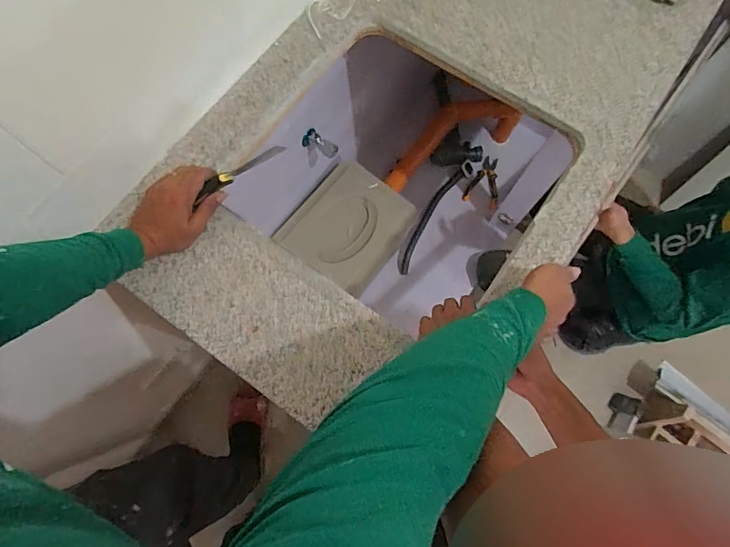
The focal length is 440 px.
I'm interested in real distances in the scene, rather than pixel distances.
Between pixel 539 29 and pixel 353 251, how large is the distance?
2.008ft

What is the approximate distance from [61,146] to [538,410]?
72.8cm

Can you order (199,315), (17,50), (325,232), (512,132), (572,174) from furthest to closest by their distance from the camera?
(512,132), (325,232), (572,174), (199,315), (17,50)

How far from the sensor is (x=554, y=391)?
0.637 meters

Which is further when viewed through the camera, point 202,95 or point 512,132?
point 512,132

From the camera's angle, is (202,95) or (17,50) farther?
(202,95)

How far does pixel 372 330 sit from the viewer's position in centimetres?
60.8

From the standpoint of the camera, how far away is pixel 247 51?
701 mm

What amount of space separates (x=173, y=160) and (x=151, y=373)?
1.895 feet

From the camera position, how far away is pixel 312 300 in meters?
0.616

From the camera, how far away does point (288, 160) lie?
936 mm

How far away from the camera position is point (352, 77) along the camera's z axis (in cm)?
108.2

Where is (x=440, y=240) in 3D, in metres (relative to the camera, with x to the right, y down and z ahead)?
(0.242, -0.107, 1.397)

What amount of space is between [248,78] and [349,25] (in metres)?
0.198

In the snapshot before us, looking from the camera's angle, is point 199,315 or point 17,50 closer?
point 17,50

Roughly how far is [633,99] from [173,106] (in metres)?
0.724

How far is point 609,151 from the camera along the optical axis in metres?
0.682

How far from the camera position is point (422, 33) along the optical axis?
2.437ft

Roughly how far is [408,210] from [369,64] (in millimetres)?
372

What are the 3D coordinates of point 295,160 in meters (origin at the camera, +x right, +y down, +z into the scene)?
(-0.154, -0.253, 0.974)

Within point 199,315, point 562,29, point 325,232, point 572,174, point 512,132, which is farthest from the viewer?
point 512,132

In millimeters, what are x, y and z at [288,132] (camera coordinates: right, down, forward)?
(-158, -289, 897)

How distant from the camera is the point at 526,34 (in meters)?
0.741
